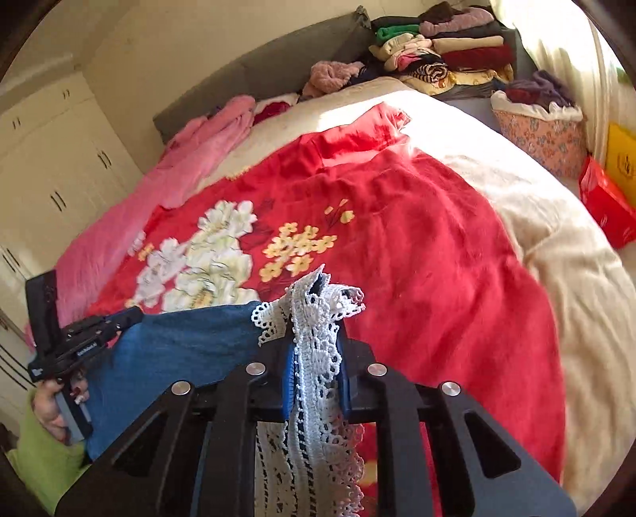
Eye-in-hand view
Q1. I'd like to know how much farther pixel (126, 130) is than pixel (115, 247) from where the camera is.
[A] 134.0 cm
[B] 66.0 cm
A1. [A]

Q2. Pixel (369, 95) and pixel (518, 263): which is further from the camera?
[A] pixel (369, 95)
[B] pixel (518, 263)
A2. [A]

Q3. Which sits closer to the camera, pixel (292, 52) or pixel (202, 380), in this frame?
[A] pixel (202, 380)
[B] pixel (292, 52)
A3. [A]

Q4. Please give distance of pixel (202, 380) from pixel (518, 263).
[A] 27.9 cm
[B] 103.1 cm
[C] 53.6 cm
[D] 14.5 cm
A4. [A]

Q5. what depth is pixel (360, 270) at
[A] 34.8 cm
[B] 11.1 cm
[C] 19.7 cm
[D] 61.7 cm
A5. [C]

